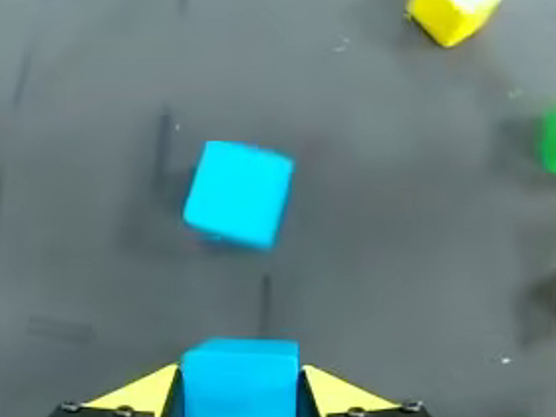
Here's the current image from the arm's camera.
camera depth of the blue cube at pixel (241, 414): 95 millimeters
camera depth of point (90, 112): 177 millimeters
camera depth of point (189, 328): 160 millimeters
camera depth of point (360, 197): 171 millimeters
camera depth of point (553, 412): 153 millimeters
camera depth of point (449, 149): 176 millimeters
